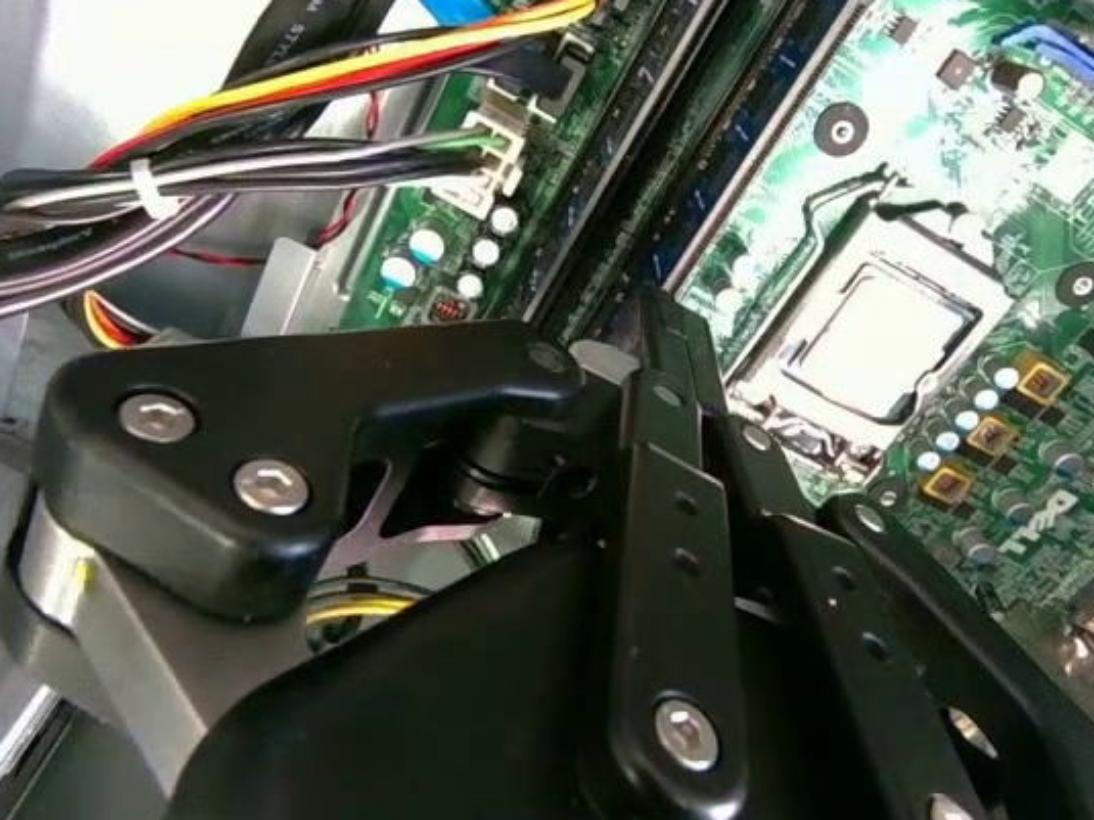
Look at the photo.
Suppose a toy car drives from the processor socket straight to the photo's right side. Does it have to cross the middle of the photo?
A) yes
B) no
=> B
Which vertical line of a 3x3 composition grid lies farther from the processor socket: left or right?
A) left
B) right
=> A
